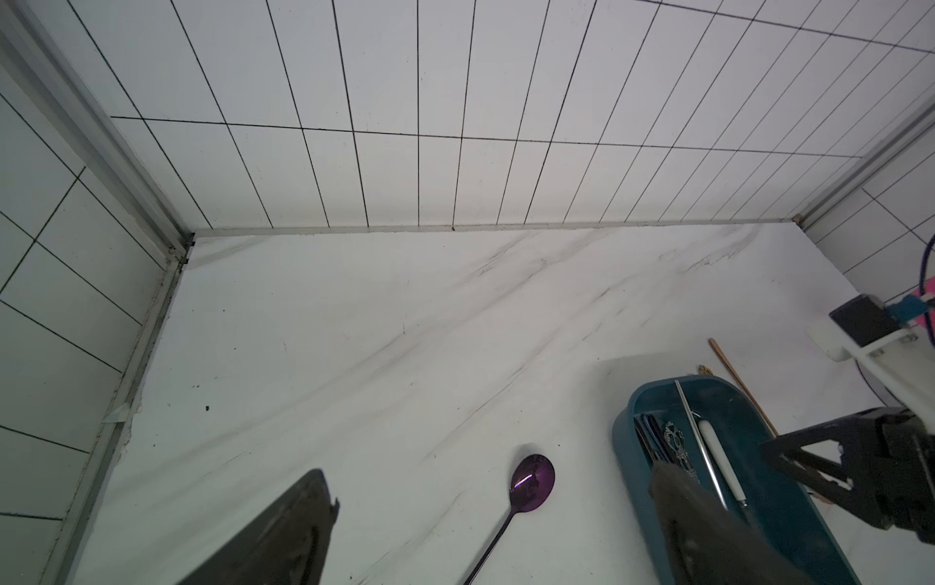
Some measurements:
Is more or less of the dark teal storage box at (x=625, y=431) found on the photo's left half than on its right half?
Less.
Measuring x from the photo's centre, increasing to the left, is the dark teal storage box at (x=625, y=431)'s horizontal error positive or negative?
Negative.
